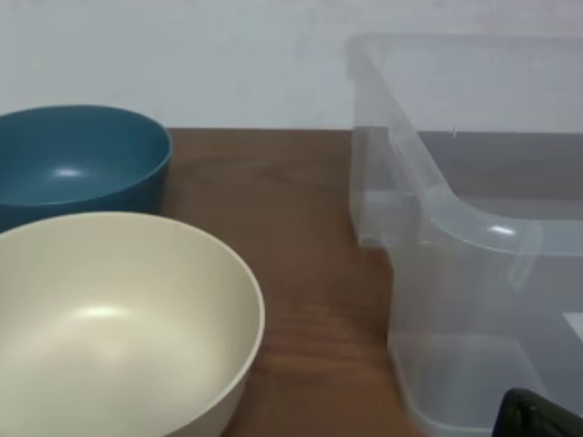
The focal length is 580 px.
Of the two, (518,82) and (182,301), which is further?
(518,82)

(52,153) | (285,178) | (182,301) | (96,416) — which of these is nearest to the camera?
(96,416)

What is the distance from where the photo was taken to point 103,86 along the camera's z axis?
1.834 feet

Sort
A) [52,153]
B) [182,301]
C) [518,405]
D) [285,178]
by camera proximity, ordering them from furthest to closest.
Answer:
[285,178] > [52,153] > [182,301] > [518,405]

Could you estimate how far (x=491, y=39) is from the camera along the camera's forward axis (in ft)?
1.470

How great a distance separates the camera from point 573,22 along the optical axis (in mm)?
579

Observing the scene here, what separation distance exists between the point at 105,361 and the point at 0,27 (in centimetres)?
38.2

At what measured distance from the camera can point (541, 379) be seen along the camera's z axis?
0.883 feet

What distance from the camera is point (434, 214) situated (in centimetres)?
23.3

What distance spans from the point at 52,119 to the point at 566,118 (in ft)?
1.343

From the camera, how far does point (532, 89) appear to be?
470mm

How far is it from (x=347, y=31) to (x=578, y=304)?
0.386 m

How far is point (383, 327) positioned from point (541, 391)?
0.338 feet

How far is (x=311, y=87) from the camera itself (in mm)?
584

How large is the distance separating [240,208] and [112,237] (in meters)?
0.156

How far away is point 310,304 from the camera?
1.226 ft

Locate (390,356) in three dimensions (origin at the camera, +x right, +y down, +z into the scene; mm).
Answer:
(55, 79, 341)

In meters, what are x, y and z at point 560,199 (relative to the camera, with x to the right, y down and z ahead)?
(0.220, -0.015, 0.515)

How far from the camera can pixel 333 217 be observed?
0.465 metres

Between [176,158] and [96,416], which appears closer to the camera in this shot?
[96,416]

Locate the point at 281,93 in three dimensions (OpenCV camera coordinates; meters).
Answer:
(-0.012, -0.126, 0.584)

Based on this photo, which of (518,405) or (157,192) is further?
(157,192)
